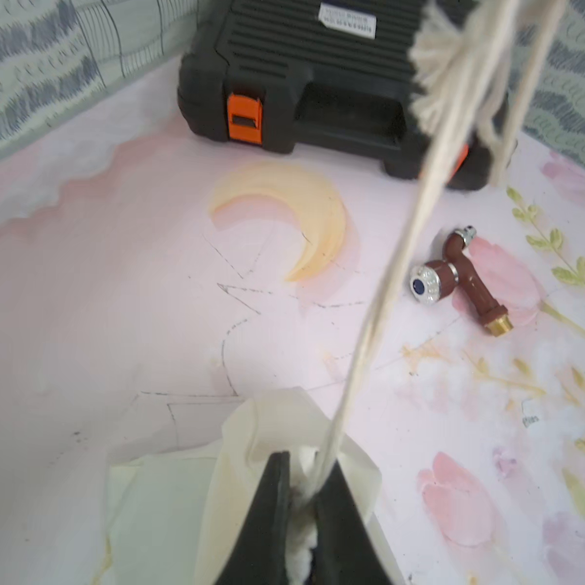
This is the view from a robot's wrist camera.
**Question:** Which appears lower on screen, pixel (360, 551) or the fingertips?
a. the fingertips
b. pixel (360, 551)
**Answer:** b. pixel (360, 551)

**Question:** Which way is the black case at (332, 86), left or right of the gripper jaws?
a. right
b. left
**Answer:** a. right

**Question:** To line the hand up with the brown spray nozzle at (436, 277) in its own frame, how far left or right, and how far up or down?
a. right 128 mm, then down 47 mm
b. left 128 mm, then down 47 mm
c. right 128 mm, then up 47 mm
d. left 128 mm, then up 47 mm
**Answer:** a. right 128 mm, then down 47 mm

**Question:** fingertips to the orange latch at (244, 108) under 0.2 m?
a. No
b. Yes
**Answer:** a. No

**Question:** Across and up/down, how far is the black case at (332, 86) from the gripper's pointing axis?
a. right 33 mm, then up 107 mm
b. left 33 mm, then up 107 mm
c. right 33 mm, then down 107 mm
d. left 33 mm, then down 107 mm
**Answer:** a. right 33 mm, then up 107 mm

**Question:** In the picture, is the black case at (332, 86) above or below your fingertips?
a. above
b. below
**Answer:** a. above

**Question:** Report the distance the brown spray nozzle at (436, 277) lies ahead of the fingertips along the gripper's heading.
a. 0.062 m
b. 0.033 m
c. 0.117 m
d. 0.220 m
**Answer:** d. 0.220 m

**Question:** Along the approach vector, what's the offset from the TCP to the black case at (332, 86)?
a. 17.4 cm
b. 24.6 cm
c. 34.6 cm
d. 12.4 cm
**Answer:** c. 34.6 cm

